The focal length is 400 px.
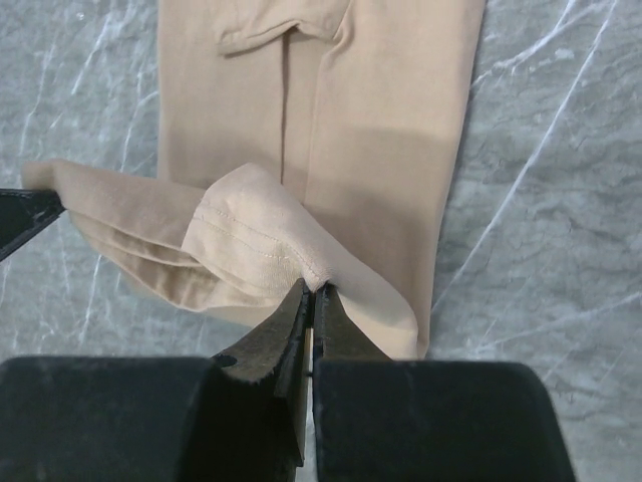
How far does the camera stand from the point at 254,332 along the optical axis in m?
0.092

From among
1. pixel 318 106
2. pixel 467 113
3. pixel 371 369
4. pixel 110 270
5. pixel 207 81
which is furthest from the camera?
pixel 110 270

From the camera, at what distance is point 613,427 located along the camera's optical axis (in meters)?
0.222

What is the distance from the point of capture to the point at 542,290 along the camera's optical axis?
227 mm

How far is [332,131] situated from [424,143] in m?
0.062

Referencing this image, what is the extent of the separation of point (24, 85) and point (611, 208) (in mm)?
501

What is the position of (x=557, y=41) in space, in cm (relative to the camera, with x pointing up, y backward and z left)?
(10.5, -20.7, -12.1)

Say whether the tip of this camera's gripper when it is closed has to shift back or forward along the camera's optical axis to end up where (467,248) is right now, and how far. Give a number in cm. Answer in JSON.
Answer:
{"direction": "forward", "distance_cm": 9.1}

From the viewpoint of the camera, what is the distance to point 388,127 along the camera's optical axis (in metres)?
0.249

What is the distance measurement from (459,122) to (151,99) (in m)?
0.245

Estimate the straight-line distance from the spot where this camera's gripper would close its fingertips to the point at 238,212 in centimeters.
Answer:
4.7

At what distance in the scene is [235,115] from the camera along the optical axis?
0.293 m

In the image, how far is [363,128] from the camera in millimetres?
255

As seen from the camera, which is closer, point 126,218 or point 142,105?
point 126,218

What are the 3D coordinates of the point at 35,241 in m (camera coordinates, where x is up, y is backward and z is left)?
(-0.002, -0.411, 0.309)

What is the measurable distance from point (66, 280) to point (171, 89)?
23.3 centimetres

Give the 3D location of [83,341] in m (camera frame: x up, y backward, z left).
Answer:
(-0.106, -0.403, 0.253)

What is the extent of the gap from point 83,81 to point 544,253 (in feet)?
1.297

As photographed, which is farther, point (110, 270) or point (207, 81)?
point (110, 270)

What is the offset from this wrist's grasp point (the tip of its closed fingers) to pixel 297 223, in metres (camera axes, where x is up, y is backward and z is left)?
(0.025, -0.004, 0.007)

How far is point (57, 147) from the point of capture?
0.376 metres

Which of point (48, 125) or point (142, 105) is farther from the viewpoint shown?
point (48, 125)

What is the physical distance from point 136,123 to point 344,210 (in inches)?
7.90

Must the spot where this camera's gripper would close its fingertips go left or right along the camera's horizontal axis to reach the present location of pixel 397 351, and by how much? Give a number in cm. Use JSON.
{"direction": "right", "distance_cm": 4.3}

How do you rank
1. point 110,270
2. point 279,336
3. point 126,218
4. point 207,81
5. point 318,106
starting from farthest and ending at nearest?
1. point 110,270
2. point 207,81
3. point 318,106
4. point 126,218
5. point 279,336

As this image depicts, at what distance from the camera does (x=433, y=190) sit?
243 mm

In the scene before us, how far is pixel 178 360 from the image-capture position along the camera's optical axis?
34mm
